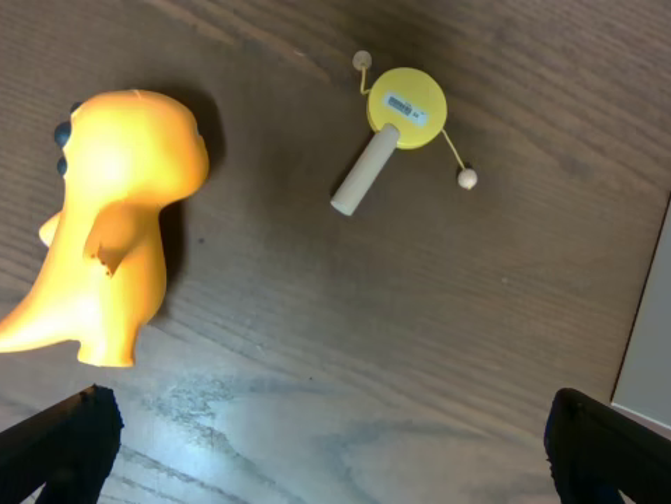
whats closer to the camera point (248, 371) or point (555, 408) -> Point (555, 408)
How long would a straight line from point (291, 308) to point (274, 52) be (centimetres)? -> 15.9 centimeters
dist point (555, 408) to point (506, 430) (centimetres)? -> 22.5 centimeters
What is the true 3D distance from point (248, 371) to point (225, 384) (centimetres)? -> 1.5 centimeters
